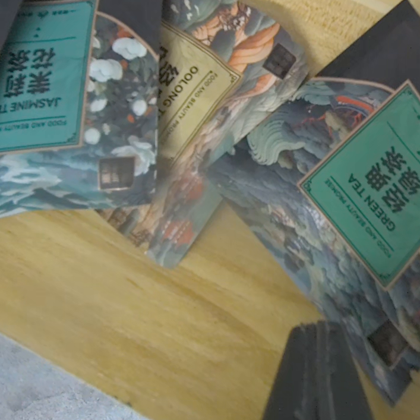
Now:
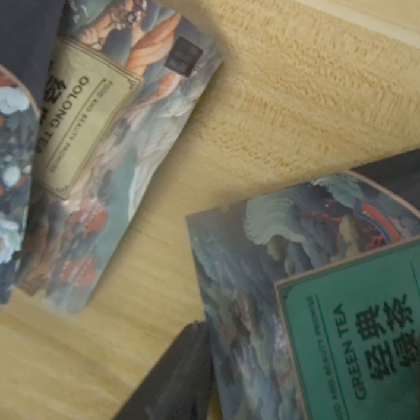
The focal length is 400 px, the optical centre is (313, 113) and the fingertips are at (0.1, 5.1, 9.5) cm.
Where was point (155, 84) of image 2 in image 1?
[253, 81]
